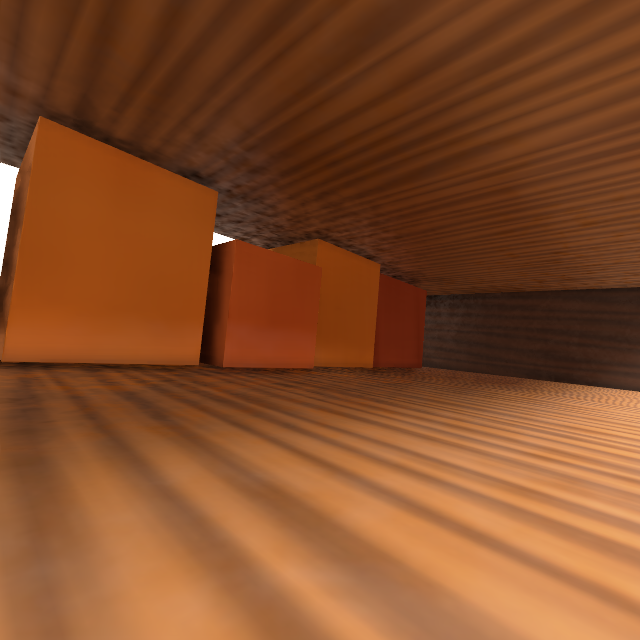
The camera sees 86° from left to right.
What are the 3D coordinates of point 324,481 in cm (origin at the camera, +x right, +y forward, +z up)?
(0.2, 18.2, -8.7)

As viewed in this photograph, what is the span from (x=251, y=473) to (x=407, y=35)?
460mm

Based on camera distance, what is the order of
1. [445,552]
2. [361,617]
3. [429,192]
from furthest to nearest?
1. [429,192]
2. [445,552]
3. [361,617]

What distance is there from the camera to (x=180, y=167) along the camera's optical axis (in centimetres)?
72.0

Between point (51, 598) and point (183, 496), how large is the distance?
0.063 m

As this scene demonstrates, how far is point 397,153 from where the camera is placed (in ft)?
1.969

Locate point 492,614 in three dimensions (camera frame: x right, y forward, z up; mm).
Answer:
(49, 98, -84)

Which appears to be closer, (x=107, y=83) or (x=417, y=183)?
(x=107, y=83)

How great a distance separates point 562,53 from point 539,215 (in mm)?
488

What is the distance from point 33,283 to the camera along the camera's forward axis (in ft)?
1.756

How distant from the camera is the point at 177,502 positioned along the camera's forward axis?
14.6 cm

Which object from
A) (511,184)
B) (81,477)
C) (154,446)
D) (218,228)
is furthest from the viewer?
(218,228)

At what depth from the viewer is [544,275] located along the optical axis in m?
1.331

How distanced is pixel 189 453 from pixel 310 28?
1.456 ft

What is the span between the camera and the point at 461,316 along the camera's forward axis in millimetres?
1859

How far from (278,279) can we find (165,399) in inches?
20.80

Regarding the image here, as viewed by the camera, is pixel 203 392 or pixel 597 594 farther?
pixel 203 392

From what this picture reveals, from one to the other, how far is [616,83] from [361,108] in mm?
312

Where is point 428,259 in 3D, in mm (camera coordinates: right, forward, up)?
(399, 1251, 222)

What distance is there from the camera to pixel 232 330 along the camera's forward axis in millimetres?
761

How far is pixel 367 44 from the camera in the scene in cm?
39.1

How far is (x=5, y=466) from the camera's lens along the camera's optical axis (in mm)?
166
